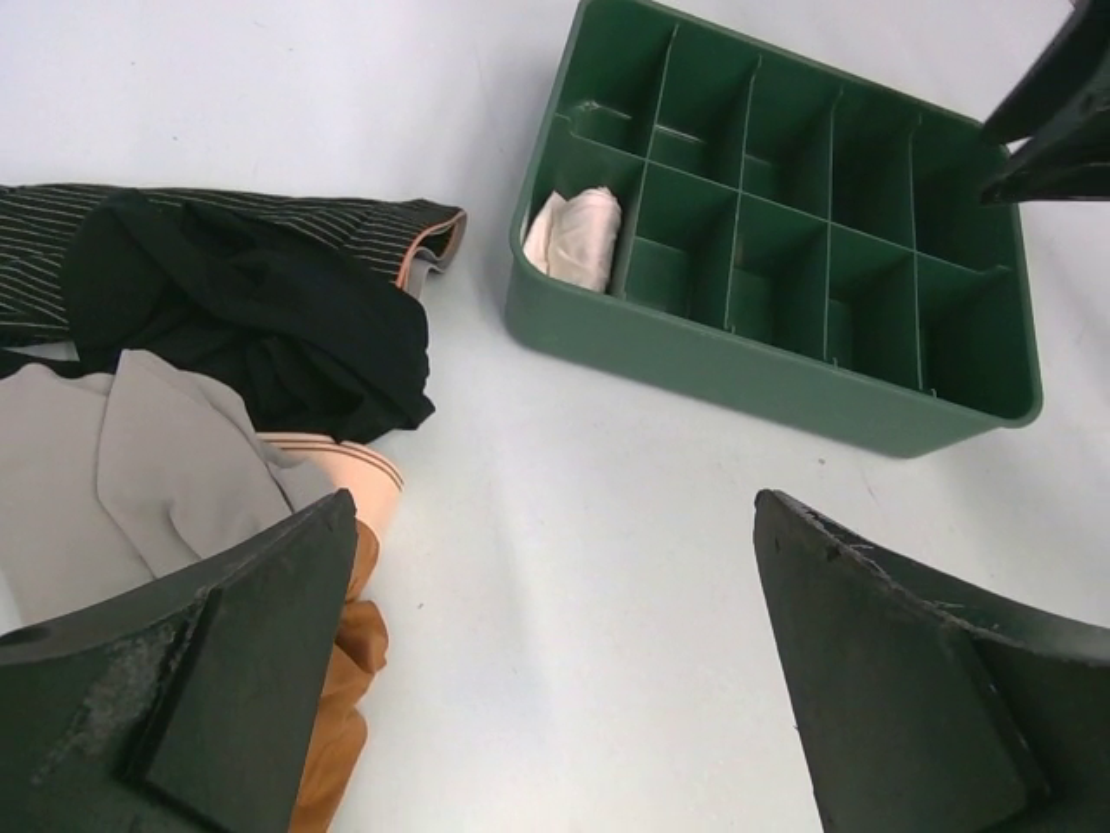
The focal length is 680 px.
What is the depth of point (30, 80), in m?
0.405
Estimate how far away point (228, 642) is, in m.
0.091
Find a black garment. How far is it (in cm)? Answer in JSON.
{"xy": [245, 302], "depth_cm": 31.7}
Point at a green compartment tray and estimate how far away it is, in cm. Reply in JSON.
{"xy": [819, 278], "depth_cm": 40.9}
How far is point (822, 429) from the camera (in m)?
0.418
